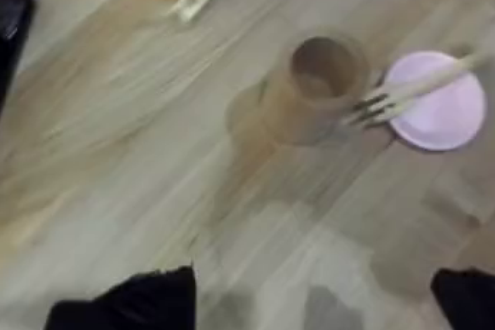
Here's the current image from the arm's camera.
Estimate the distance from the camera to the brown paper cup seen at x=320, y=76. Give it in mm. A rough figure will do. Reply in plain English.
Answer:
The distance between the lens and the brown paper cup seen at x=320, y=76 is 371 mm.
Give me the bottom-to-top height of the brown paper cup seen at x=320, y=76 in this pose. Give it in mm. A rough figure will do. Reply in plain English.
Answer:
As it sits, the brown paper cup seen at x=320, y=76 is 59 mm tall.
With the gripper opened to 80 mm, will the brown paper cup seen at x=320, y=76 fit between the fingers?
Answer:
Yes
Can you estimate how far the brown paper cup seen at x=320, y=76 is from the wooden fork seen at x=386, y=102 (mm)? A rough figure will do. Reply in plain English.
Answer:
The segment joining the wooden fork seen at x=386, y=102 and the brown paper cup seen at x=320, y=76 has a length of 53 mm.
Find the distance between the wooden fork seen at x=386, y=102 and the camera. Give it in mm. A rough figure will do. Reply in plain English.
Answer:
The wooden fork seen at x=386, y=102 has a depth from the camera of 378 mm.
